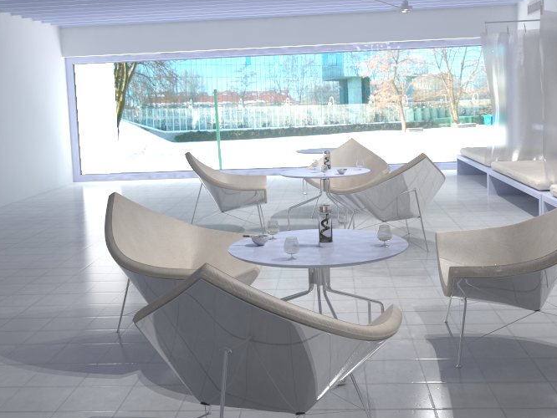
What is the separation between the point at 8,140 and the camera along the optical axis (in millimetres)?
9605

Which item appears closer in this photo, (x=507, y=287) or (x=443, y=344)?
(x=507, y=287)

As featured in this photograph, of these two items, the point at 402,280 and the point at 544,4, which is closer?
the point at 402,280

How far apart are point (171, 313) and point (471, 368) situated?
163cm

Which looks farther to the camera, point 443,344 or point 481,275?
point 443,344

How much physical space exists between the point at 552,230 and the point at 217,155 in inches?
399

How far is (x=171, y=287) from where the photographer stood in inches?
134

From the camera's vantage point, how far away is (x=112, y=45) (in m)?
11.5

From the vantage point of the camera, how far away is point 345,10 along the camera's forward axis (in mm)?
10772

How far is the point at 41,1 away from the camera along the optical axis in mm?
8630

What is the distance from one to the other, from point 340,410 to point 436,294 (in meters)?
1.75

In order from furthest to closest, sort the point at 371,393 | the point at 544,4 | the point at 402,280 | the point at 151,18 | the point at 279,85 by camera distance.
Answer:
the point at 279,85, the point at 151,18, the point at 544,4, the point at 402,280, the point at 371,393

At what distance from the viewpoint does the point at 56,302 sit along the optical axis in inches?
184

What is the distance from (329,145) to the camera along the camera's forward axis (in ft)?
43.4

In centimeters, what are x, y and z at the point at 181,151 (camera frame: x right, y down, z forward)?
(-177, -104, 1345)

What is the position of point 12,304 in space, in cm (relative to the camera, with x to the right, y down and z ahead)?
(-166, 60, 465)

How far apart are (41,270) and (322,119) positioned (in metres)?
8.27

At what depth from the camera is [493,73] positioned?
845 cm

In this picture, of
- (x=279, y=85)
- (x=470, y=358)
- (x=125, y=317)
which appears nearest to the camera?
(x=470, y=358)

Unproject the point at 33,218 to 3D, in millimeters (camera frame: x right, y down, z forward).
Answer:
(-2722, 105, 8216)

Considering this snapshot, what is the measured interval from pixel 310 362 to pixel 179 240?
1.97 metres

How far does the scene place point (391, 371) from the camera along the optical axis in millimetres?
3293

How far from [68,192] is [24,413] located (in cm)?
787
